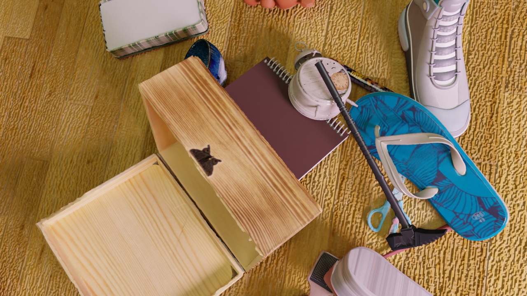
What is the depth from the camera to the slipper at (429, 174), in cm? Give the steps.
Opposite edges: (367, 94), (484, 240)
Real size across the line of sight ~ 29.3 cm
Apparent size = sqrt((484 - 367)**2 + (240 - 94)**2) = 187 px
Focal length ~ 380 px
Distance from the camera = focal length * real size / apparent size = 380 * 29.3 / 187 = 59.5 cm
